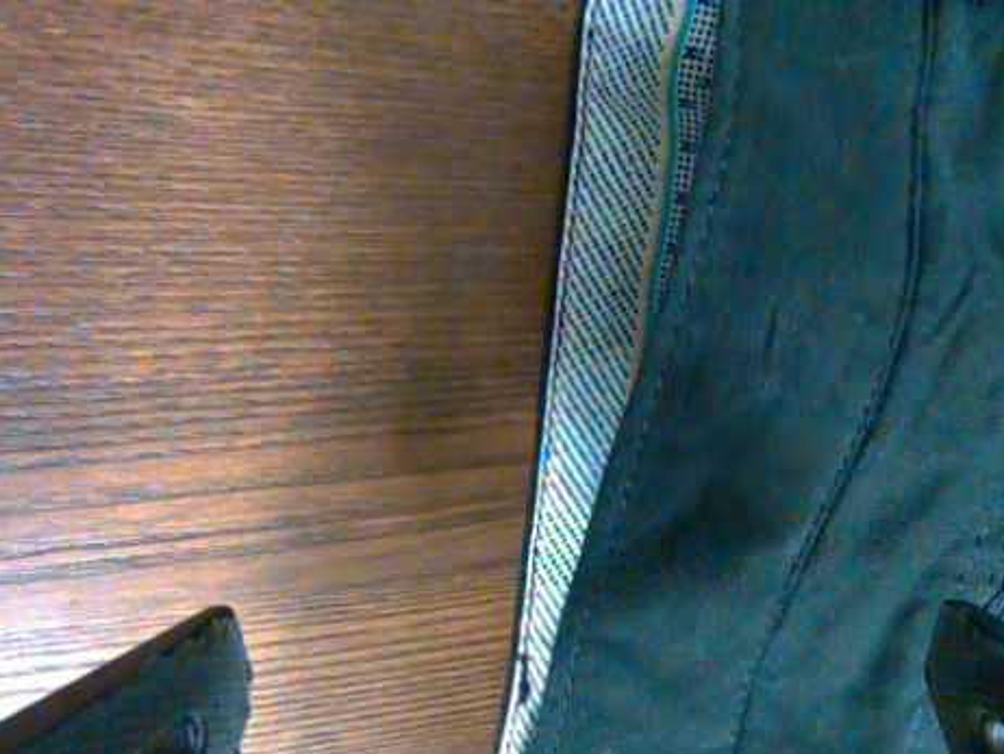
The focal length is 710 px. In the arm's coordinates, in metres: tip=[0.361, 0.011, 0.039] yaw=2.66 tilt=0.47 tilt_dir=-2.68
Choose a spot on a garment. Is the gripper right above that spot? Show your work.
Garment: pixel (955, 405)
Going straight down, the gripper lands at: (513, 533)
Gap right in the image ≈ 0.114 m
Gap up in the image ≈ 0.026 m
Image right, in the arm's axes = (cos(yaw), sin(yaw)) = (cos(2.66), sin(2.66)) = (-0.886, 0.463)
Image up, in the arm's axes = (-sin(yaw), cos(yaw)) = (-0.463, -0.886)
Move = gap right · image right + gap up · image up = 0.114 · (-0.886, 0.463) + 0.026 · (-0.463, -0.886) = (-0.113, 0.030) m
Goal = tip + move = (0.361, 0.011) + (-0.113, 0.030) = (0.248, 0.041) m
Distance to move = √((-0.113)² + 0.030²) = 0.117 m
Lined up (within 0.02 m)? 0.117 ≥ 0.02, so no
